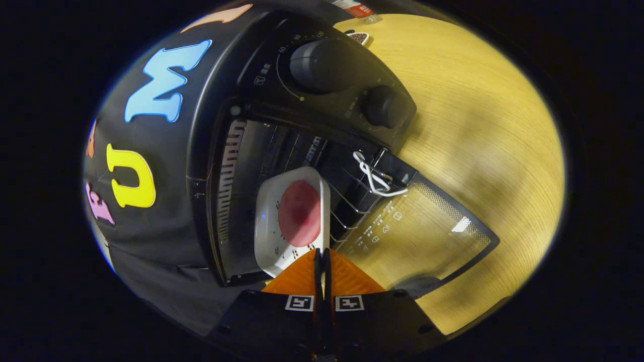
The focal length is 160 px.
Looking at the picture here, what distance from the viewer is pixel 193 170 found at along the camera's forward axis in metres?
0.067

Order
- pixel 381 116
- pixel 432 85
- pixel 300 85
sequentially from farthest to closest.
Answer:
pixel 432 85 → pixel 381 116 → pixel 300 85

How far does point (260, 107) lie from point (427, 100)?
0.637 feet

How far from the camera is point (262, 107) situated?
6.9 centimetres

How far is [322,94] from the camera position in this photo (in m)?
0.079

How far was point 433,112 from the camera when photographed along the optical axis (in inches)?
5.65

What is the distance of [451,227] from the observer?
0.400ft

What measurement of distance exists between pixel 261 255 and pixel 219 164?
0.177m

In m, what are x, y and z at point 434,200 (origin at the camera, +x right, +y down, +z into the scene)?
(0.114, 0.020, 0.142)

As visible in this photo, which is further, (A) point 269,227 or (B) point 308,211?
(A) point 269,227

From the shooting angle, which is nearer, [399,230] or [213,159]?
[213,159]

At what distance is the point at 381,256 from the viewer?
7.20 inches

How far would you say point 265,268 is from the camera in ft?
0.597

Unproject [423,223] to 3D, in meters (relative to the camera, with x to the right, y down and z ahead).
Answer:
(0.106, 0.051, 0.148)

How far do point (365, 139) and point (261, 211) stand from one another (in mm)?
171

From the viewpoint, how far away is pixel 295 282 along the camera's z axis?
8.5 cm

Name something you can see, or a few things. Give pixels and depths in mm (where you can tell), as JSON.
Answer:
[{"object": "white plate", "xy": [269, 221], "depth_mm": 209}, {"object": "wood table", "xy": [478, 125]}, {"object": "wire rack", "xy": [352, 196]}]
